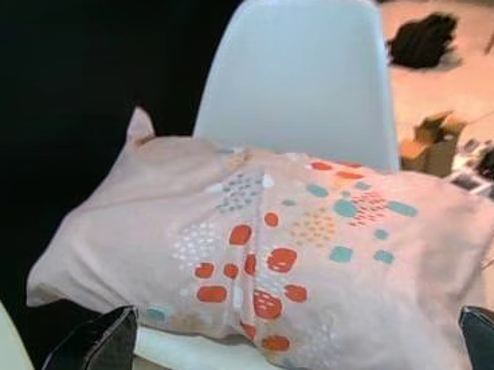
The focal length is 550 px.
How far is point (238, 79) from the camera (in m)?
0.92
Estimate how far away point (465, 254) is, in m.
0.68
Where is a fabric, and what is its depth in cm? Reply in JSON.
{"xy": [344, 266], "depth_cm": 63.7}
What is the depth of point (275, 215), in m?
0.68
